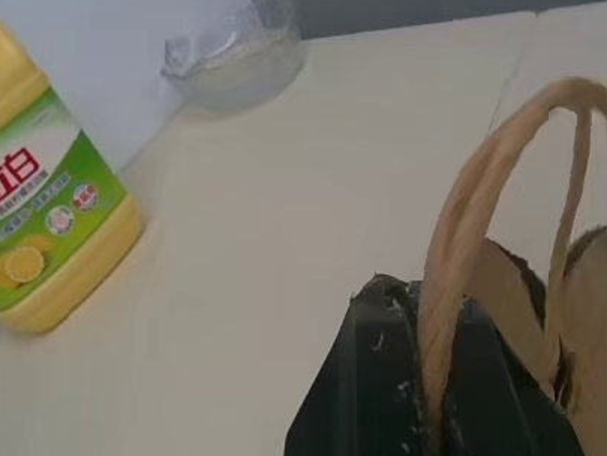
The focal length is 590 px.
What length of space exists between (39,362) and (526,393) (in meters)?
0.457

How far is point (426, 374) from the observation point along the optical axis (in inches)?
2.57

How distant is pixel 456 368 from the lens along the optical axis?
6.5 cm

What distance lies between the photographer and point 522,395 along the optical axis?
0.204 feet

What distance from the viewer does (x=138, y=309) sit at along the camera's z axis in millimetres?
457

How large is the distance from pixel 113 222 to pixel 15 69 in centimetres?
13.1

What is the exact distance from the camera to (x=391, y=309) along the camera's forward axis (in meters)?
0.071

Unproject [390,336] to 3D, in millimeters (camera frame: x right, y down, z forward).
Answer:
(10, 13, 68)

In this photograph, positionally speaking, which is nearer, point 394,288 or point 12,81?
point 394,288

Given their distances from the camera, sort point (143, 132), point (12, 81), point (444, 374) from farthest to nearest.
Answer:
point (143, 132) → point (12, 81) → point (444, 374)

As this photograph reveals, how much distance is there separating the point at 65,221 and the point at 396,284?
427 millimetres

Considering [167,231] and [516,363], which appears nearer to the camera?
[516,363]

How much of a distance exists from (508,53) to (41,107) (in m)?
0.388

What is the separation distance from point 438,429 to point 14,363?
47.2 cm

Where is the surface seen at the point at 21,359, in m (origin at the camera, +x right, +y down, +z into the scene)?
(-0.214, 0.101, 0.466)

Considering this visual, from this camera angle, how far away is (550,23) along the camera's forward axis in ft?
1.764

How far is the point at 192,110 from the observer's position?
693 mm

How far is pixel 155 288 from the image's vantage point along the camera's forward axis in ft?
1.536

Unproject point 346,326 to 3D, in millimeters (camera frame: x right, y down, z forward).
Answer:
(5, 12, 72)

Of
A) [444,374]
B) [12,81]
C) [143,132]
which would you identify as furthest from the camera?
[143,132]

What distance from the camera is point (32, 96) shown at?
0.434 m

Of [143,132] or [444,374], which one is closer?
[444,374]

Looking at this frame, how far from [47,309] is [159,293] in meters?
0.084
